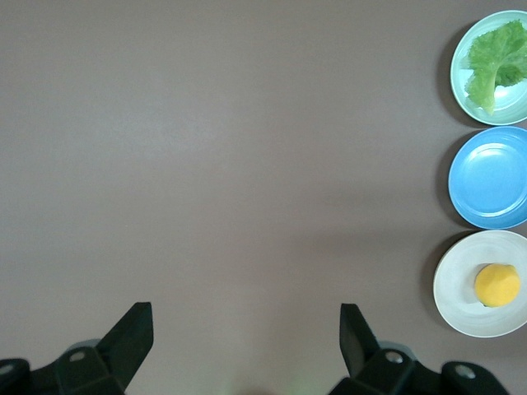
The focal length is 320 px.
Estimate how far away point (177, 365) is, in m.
0.685
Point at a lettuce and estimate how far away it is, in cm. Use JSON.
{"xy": [493, 52], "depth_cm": 58.0}
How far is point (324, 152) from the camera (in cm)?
62.1
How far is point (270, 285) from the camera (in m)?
0.659
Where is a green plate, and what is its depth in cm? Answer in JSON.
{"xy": [512, 104], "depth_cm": 60.1}
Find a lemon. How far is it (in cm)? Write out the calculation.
Pixel: (496, 284)
Opposite edges: (497, 263), (497, 306)
Size in pixels = 306 - 263 = 43 px
Real size: about 8.2 cm
Depth = focal length * real size / size in pixels = 320 * 8.2 / 43 = 61.0 cm
